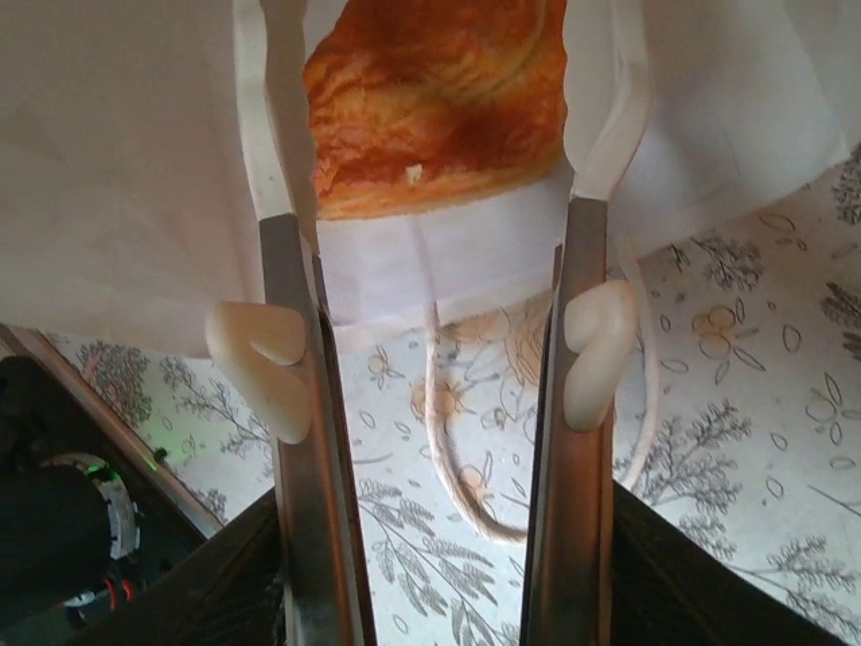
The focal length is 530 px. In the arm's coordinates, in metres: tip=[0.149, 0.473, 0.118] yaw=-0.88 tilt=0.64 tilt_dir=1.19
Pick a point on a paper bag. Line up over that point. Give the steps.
Paper bag: at (129, 222)
Spot straight below the gripper: (537, 433)
Gap right in the image: about -0.172 m
Gap up in the image: about 0.092 m
Image right, in the arm's axes = (cos(yaw), sin(yaw)) = (cos(-0.88), sin(-0.88)) = (0.637, -0.771)
Image up, in the arm's axes = (-sin(yaw), cos(yaw)) = (0.771, 0.637)
Move = gap right * image right + gap up * image up = -0.172 * (0.637, -0.771) + 0.092 * (0.771, 0.637) = (-0.039, 0.191) m
Goal = tip + move = (0.149, 0.473) + (-0.039, 0.191) = (0.110, 0.664) m
Distance to move = sqrt((-0.039)^2 + 0.191^2) = 0.195 m
Already lined up (within 0.02 m)? 0.195 >= 0.02, so no
